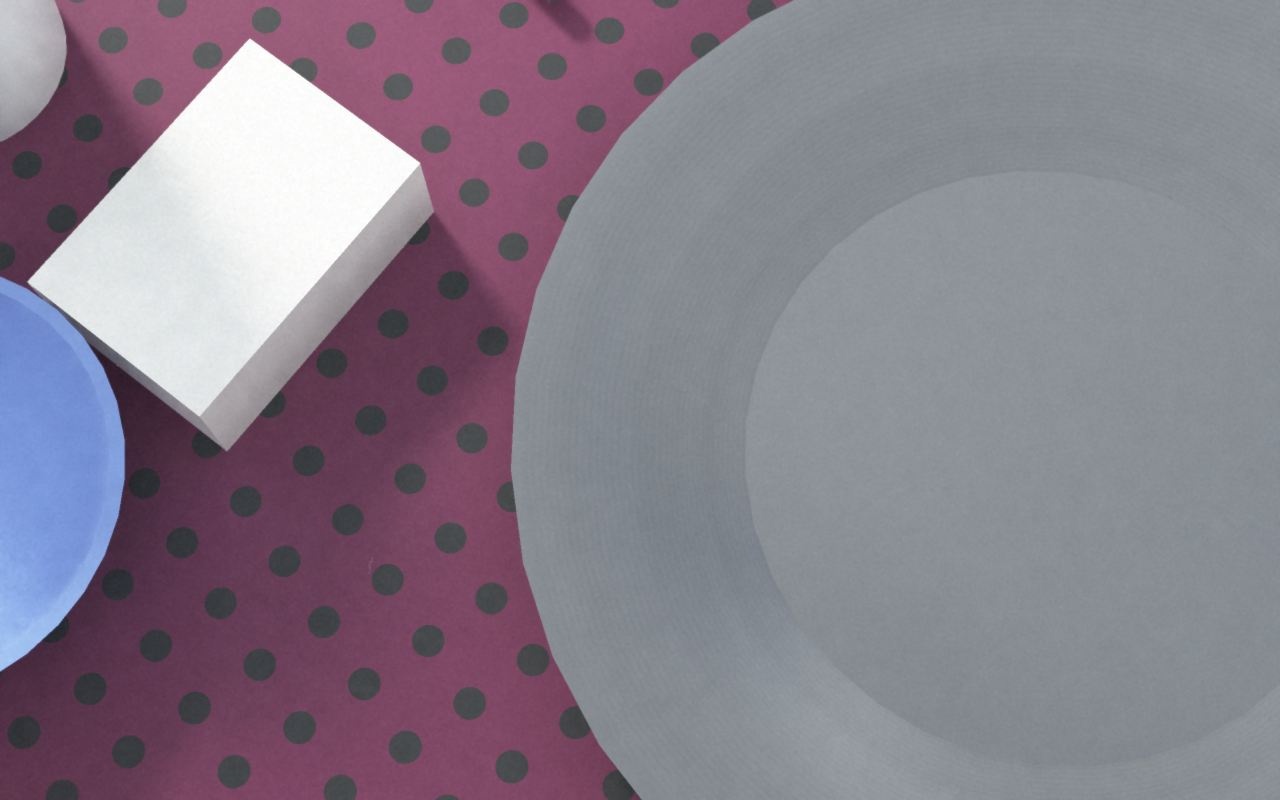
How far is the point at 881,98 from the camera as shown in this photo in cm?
42.4

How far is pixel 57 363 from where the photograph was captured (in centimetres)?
40.4

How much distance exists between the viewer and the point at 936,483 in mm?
406

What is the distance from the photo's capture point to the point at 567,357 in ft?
1.321

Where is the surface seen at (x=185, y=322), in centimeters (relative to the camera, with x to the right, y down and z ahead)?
(-9.1, -1.5, 39.5)

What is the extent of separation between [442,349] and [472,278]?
0.056 ft

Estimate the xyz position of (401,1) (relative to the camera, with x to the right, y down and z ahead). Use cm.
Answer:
(-5.4, -9.0, 44.4)

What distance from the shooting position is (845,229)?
0.422m

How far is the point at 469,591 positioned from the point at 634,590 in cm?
3.7

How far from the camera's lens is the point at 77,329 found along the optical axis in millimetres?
412

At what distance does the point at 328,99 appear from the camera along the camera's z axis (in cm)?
40.9

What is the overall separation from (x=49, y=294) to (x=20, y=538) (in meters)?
0.051

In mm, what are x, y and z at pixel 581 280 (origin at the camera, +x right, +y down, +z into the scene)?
(-12, -25, 407)

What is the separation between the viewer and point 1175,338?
41.5cm

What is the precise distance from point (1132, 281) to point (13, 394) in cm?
23.7

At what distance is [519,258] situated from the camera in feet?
1.397

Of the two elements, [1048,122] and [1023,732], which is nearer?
[1023,732]

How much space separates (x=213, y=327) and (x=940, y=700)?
0.535 feet

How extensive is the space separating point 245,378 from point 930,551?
0.469ft

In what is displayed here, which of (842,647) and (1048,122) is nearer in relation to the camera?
(842,647)
